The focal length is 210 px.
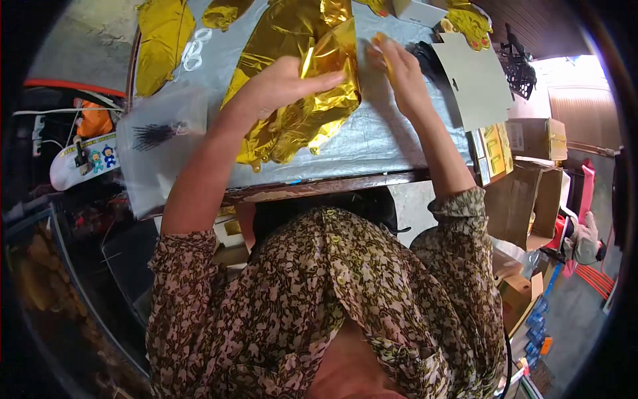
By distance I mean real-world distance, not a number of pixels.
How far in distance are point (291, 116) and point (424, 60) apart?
0.994 ft

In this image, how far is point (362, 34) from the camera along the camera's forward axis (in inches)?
11.46

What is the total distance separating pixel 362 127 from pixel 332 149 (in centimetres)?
6.8

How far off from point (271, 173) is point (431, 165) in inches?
10.50

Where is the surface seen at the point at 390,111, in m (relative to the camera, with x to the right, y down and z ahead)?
(0.137, -0.157, 0.329)

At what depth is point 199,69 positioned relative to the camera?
29.5 centimetres

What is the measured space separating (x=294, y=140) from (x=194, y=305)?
0.900ft

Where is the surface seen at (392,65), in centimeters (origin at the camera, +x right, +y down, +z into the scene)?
(10.8, -18.6, 22.6)

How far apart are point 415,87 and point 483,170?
0.891ft

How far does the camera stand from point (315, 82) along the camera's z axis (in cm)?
22.1

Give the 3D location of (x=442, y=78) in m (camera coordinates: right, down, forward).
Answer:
(0.266, -0.249, 0.308)

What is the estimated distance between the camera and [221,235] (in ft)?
3.328

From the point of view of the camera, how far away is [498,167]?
33.3cm

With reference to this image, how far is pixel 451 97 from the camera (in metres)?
0.318

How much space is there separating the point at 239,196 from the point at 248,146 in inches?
3.46

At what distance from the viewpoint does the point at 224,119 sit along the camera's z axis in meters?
0.211

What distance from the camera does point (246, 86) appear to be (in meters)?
0.206

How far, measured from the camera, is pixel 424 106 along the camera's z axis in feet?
0.742
